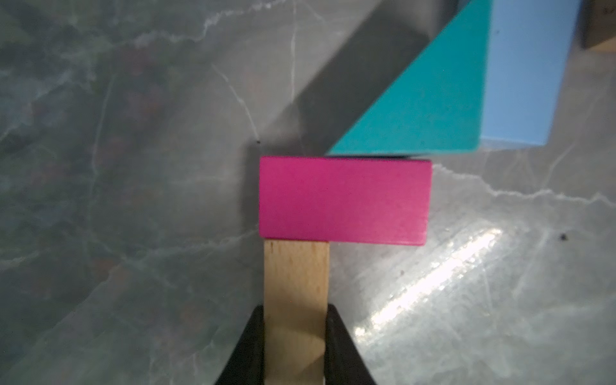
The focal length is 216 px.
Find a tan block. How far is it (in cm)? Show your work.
Position in the image: (295, 276)
Edges: (263, 311), (326, 312)
Size in pixels = sqrt((326 - 263)^2 + (312 - 311)^2) = 63 px
Real size ≈ 2.4 cm
Distance from the camera = focal length * real size / size in pixels = 216 * 2.4 / 63 = 8.2 cm
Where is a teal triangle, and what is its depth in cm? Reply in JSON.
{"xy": [430, 99], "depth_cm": 6.2}
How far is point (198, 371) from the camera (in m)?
0.106
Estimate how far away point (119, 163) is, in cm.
9.9
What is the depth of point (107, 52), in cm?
9.4
